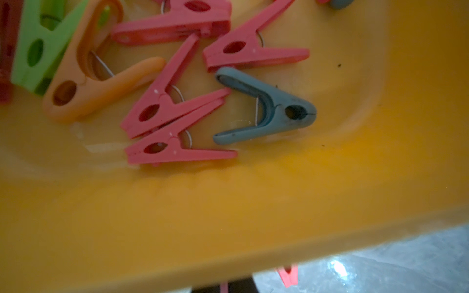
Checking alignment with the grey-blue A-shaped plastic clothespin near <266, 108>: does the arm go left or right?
Measured against the claw, the grey-blue A-shaped plastic clothespin near <266, 108> lies right.
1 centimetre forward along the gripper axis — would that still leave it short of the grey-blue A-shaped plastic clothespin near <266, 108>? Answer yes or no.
yes
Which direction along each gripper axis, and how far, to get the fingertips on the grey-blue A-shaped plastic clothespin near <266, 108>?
The fingertips will meet the grey-blue A-shaped plastic clothespin near <266, 108> after a gripper-frame move of 2.1 cm right, 6.5 cm up and 2.6 cm forward.
